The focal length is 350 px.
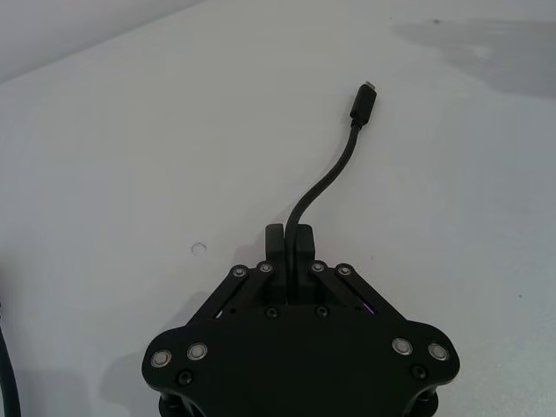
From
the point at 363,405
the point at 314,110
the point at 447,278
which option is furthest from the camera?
the point at 314,110

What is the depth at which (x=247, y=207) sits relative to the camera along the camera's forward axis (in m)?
0.204

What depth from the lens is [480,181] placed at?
19.3cm

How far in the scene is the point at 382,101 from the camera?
238 millimetres

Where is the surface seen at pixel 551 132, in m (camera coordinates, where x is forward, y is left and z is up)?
(0.206, -0.164, 0.046)

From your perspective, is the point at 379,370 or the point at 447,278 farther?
the point at 447,278

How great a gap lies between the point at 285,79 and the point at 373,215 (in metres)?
0.134

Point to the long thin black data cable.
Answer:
(328, 174)

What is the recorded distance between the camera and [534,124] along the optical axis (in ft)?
0.690

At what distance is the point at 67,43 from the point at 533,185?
398 millimetres

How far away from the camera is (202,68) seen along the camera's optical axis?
0.936 ft

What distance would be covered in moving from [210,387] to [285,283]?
0.064 meters

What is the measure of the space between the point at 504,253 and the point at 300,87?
0.560ft

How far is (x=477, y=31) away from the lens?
0.267 m

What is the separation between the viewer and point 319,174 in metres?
0.211

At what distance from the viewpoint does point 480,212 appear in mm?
183

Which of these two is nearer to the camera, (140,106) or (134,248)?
(134,248)

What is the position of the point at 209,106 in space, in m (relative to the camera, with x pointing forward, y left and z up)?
(0.258, 0.051, 0.076)
